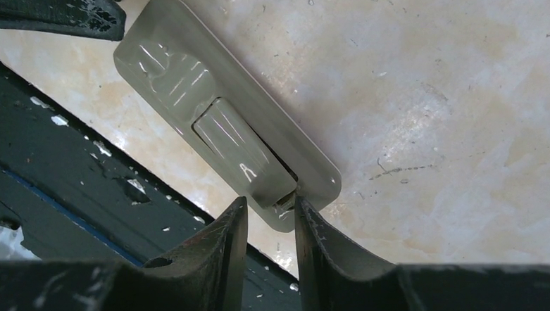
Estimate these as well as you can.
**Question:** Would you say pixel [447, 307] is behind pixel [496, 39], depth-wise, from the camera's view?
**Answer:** Nope.

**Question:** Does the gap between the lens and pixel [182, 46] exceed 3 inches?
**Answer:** Yep.

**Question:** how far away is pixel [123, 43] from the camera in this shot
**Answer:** Estimated at 5.8 inches.

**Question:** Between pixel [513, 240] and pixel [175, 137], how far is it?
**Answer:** Straight line: 7.8 inches.

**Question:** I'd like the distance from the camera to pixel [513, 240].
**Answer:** About 6.3 inches.

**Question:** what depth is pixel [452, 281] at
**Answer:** Maybe 1.3 inches.

